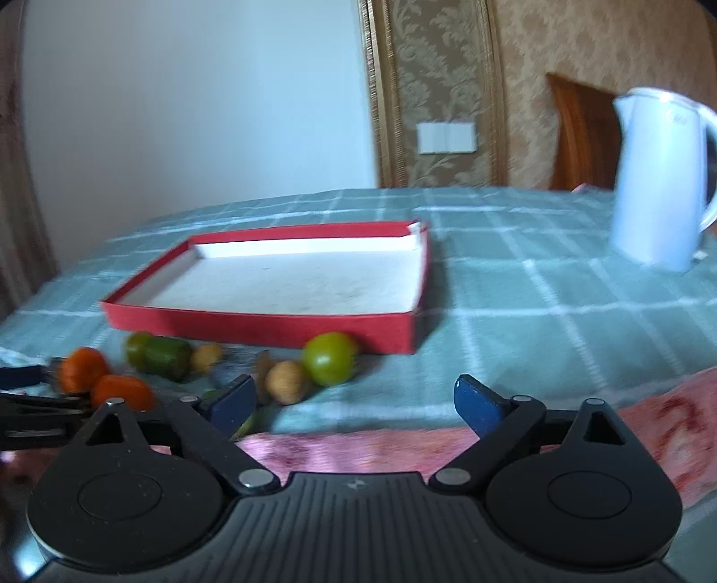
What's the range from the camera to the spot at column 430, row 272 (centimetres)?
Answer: Approximately 34 cm.
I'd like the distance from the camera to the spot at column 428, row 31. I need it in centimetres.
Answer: Close to 71 cm.
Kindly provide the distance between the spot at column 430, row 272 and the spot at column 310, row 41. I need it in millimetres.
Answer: About 860 mm.
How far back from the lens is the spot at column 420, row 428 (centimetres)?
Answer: It's 18 cm away.
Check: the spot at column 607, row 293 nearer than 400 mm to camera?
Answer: yep
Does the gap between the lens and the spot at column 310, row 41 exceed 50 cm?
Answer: yep
